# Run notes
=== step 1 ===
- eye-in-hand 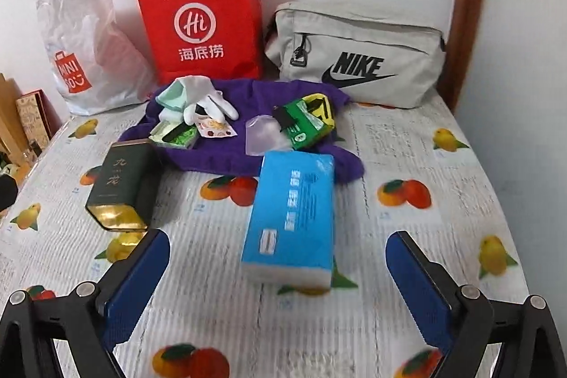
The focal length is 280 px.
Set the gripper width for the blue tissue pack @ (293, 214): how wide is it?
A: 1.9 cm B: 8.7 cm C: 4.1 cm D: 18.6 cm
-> B
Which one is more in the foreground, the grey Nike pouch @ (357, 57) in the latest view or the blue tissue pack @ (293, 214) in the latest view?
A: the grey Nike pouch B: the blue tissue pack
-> B
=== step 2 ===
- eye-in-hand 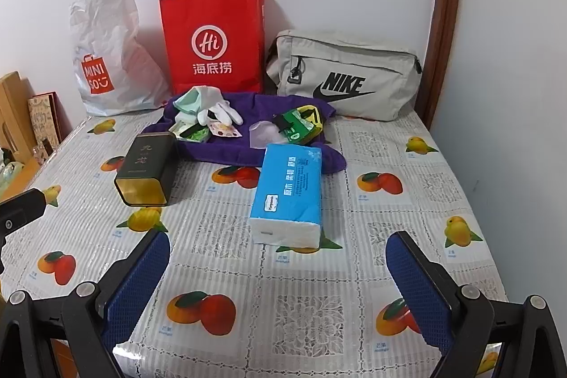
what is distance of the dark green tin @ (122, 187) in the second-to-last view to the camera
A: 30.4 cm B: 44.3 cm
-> A
